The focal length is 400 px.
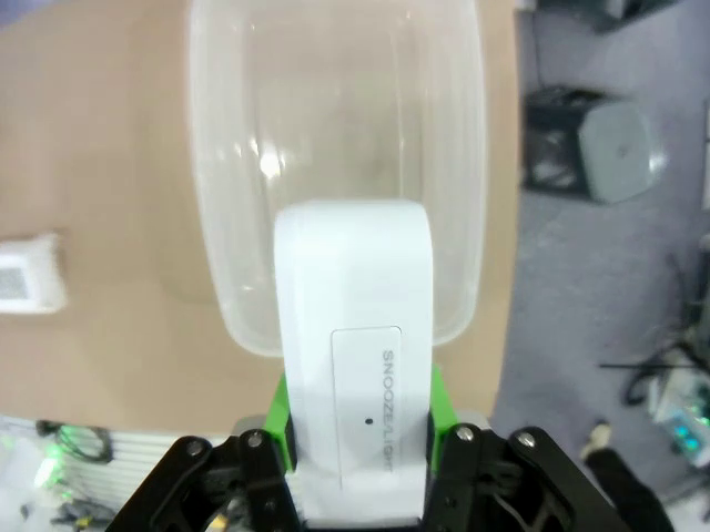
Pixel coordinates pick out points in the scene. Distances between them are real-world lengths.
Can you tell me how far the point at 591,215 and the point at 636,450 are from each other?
5.355 ft

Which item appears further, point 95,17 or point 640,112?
point 640,112

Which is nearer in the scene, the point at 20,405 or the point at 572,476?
the point at 572,476

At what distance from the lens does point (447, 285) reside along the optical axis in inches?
13.82

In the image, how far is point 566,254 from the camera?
53.79 inches

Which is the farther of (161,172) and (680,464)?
(680,464)

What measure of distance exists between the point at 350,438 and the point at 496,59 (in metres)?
0.38

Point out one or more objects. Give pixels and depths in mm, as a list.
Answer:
- clock [355, 355]: 110 mm
- container [334, 133]: 367 mm

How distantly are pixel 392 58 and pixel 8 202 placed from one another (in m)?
0.48

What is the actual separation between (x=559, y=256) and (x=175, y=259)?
135.0 centimetres

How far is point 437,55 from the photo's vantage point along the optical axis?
1.095ft

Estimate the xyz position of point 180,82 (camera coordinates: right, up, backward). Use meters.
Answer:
(-0.171, 0.187, -0.340)

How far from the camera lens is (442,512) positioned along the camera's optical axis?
79 mm

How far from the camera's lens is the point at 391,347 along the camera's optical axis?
0.11 m

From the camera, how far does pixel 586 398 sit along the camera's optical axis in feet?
5.41

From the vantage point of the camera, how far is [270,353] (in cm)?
33.7

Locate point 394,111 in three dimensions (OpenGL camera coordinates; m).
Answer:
(0.037, 0.154, -0.362)

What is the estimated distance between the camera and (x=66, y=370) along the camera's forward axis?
462 mm
